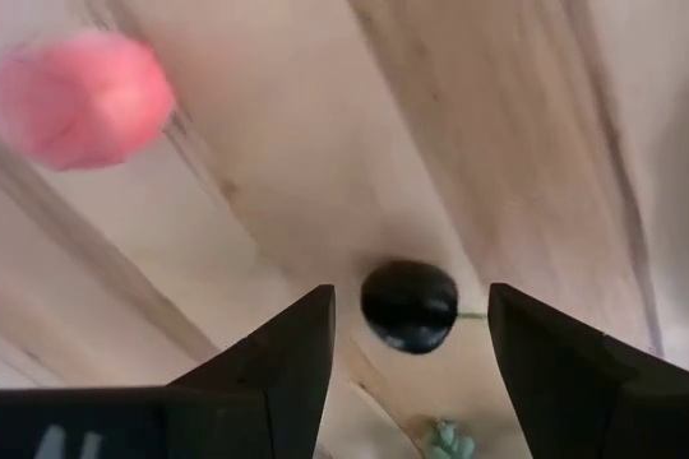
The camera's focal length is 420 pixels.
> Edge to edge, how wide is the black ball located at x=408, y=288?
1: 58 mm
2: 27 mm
2
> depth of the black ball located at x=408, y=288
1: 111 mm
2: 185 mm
1
